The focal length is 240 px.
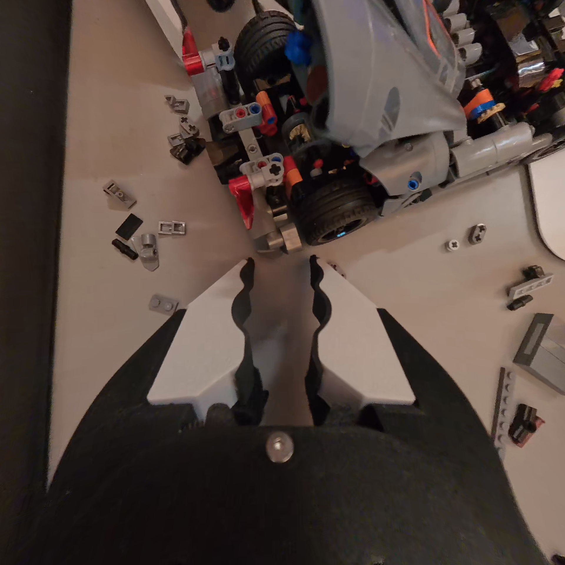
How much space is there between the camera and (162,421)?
57 mm

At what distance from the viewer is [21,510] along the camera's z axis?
123 mm

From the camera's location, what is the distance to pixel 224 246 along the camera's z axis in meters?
0.16

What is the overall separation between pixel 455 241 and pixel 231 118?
0.16 meters

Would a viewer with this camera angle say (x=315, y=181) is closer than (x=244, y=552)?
No

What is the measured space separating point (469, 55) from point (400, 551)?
0.637 ft

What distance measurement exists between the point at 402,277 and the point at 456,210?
6.6 cm

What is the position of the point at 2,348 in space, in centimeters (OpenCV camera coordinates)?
(-14.8, 3.5, 12.5)

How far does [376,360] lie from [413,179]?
0.09 m

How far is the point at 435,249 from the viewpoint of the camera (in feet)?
0.55

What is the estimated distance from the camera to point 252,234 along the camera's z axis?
12.0cm

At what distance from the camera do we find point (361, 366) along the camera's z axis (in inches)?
2.78

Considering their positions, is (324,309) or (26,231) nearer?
(324,309)

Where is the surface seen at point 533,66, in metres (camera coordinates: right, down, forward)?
(0.130, -0.112, 0.123)

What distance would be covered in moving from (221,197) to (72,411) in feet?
0.52

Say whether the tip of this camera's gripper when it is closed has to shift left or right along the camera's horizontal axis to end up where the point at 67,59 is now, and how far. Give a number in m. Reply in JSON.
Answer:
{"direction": "left", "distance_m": 0.147}

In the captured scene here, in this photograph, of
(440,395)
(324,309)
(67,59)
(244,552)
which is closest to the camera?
(244,552)

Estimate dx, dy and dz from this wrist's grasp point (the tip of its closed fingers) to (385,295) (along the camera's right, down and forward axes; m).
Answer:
(0.069, 0.024, 0.008)

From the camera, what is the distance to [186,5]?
17.3 cm

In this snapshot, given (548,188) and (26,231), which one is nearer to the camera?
(26,231)

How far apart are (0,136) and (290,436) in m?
0.22

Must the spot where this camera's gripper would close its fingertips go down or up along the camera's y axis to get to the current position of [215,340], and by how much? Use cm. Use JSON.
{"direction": "down", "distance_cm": 3.4}

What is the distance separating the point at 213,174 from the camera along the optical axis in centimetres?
16.3

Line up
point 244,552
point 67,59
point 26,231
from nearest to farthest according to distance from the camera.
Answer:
point 244,552, point 26,231, point 67,59

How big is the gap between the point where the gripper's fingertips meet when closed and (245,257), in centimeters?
2.6

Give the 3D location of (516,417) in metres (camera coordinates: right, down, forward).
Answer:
(0.153, 0.088, 0.155)

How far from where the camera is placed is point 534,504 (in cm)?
15.2
